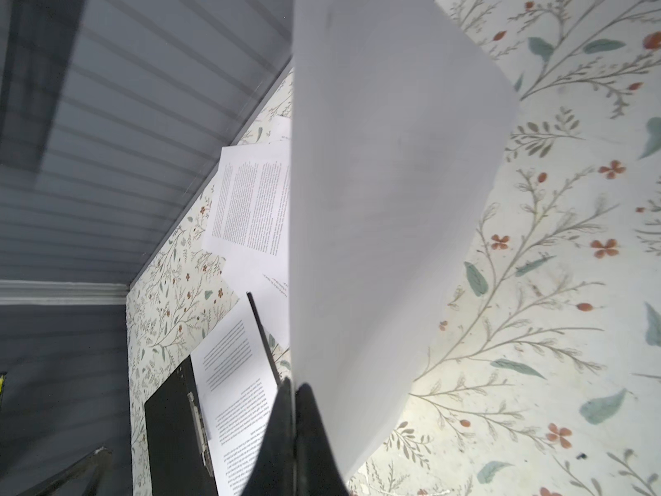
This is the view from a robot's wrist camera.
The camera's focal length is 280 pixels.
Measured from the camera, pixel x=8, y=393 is 58.0 centimeters away.
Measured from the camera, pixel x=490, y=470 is 25.1 centimeters away.
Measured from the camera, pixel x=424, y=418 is 28.4 centimeters away.
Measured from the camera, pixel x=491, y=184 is 27.0 centimeters away.
